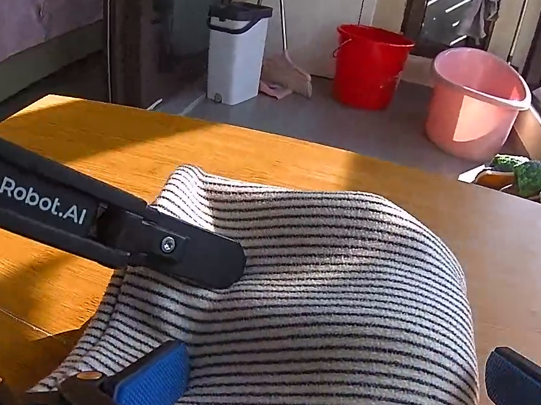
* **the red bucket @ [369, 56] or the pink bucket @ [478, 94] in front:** the pink bucket
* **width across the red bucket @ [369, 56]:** 27 centimeters
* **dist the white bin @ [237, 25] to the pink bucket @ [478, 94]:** 92 centimeters
